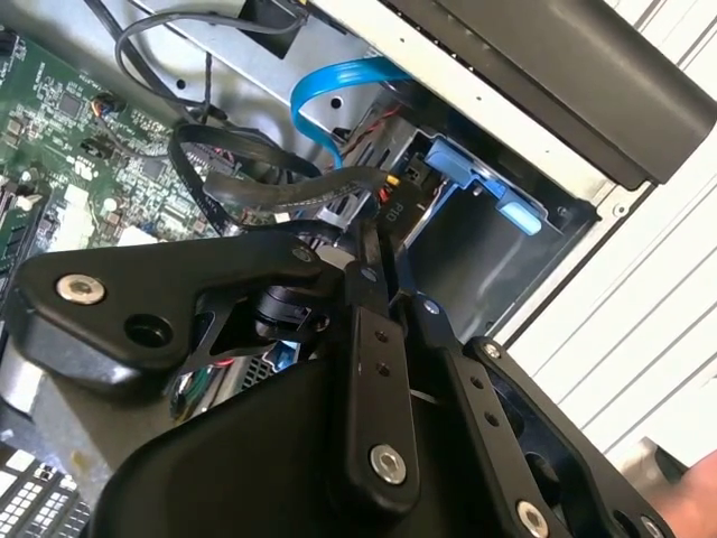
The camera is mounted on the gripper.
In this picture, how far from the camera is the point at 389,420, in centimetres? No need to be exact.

7 cm

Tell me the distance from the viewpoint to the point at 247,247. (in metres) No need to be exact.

0.11 m

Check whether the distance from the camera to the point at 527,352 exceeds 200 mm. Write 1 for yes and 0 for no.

1

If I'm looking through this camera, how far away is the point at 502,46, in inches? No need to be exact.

5 in

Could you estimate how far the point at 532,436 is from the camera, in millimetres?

103 mm

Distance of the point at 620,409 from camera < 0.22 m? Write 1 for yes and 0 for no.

0

